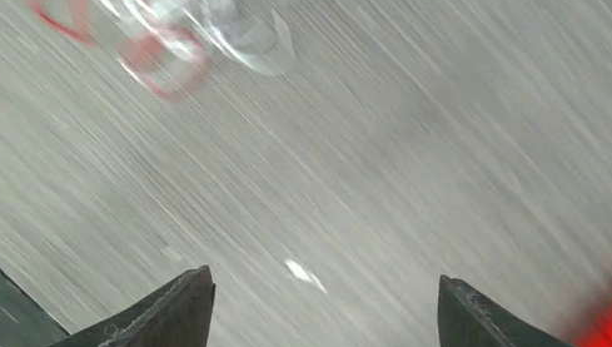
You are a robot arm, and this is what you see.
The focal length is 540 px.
What's the range from the camera to the spot at pixel column 300, row 306?
35.7 cm
i need the depth for the spot at pixel column 179, row 239
36.1 cm
What's the depth to the spot at pixel column 570, row 159?
32.9 cm
Find the distance between the spot at pixel column 454, row 241 and the camera.
34.2 cm
Let me know the depth of the spot at pixel column 118, row 249.
36.6 cm
Compute the norm of the vector from the spot at pixel column 179, row 239 to the spot at pixel column 486, row 56.
22.6 cm
I need to know if the spot at pixel column 541, row 186 is closer than 80 cm to the camera.
Yes
